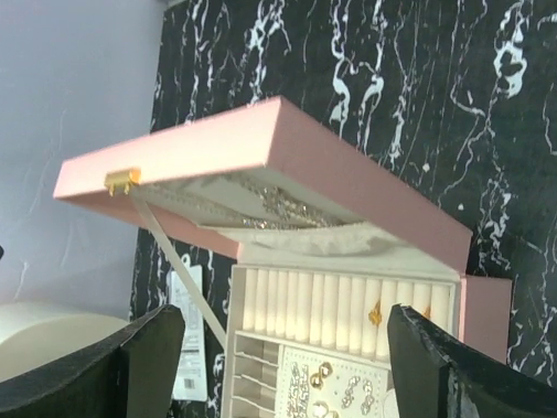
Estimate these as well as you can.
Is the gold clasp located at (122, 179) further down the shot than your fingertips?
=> Nope.
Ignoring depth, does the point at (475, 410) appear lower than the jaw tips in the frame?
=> Yep.
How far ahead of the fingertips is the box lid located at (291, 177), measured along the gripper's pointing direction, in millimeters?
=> Approximately 62 millimeters.
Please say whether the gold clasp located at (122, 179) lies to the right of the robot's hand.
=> nope
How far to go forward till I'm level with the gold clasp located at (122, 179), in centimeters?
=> Estimated 11 centimeters.
